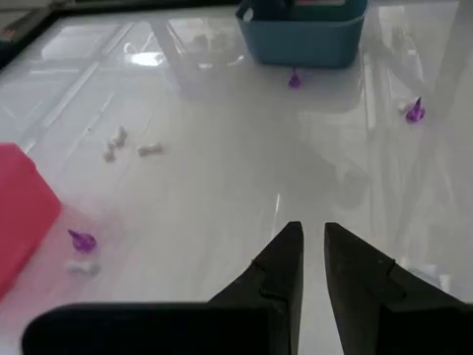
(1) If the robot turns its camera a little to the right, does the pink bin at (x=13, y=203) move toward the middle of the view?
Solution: no
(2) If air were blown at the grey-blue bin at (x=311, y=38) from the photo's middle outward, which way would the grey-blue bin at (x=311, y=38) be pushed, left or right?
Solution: right
